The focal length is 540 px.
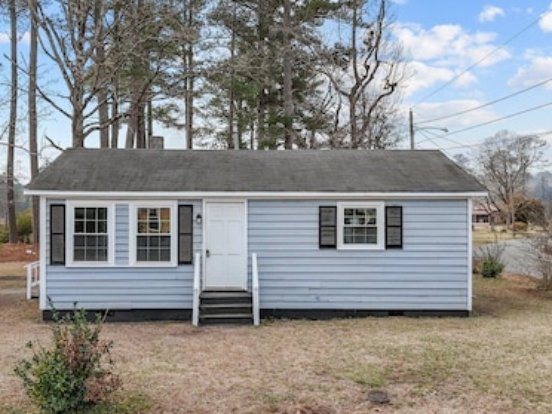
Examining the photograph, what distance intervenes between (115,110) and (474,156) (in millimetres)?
40426

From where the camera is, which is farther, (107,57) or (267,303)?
(107,57)

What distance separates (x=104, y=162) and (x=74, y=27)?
297 inches

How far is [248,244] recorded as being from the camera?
10.2 metres

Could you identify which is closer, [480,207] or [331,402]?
[331,402]

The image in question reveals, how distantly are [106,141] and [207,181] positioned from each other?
12.3m

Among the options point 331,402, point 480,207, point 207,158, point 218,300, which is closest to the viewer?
point 331,402

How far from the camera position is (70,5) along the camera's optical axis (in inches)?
631

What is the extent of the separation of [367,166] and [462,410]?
6.51 m

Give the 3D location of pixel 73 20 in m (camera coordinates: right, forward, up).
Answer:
(-6.16, 16.28, 5.67)

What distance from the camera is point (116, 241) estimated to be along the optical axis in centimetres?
973

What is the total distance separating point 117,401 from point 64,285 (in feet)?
15.6

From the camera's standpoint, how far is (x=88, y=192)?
373 inches

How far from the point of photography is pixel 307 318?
10267 mm

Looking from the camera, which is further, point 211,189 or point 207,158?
point 207,158

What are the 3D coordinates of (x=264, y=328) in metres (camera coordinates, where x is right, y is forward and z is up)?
(-0.20, 9.31, -2.09)

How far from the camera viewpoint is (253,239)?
33.4 feet

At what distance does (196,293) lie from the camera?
375 inches

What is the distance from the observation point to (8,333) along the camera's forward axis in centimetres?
879

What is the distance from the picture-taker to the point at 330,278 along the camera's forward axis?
33.6ft

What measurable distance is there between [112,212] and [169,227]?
1072 mm

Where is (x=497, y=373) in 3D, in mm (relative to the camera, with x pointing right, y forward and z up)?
(2723, 6815, -2049)

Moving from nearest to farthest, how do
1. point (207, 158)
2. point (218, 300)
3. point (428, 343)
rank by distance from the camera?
point (428, 343) < point (218, 300) < point (207, 158)
